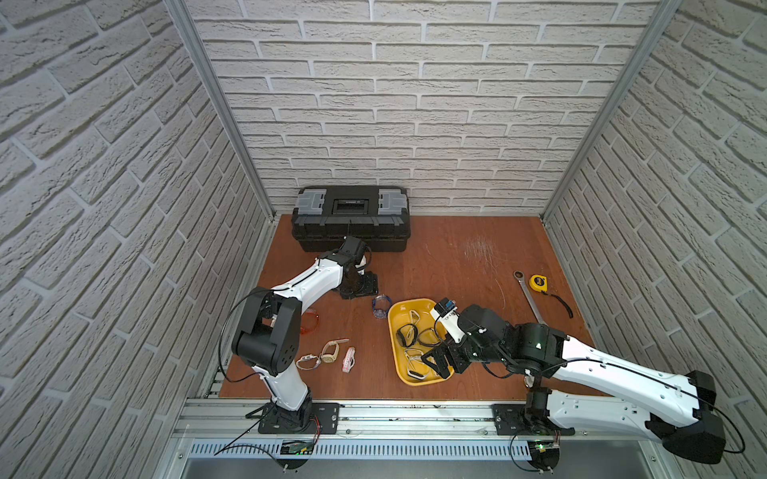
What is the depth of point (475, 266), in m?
1.070
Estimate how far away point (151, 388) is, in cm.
66.2
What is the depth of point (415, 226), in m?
1.213
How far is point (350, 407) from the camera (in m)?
0.790
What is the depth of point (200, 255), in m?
0.820
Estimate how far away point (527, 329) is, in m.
0.520
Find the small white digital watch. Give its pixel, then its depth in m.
(308, 357), 0.833 m
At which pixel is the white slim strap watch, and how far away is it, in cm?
(415, 317), 91.1 cm
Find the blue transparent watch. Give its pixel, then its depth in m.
(381, 302), 0.971 m
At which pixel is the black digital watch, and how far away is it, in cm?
(406, 334), 88.6 cm
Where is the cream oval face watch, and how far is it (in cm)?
(411, 373), 81.4 cm
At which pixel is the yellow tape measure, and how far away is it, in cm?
(539, 283), 99.6 cm
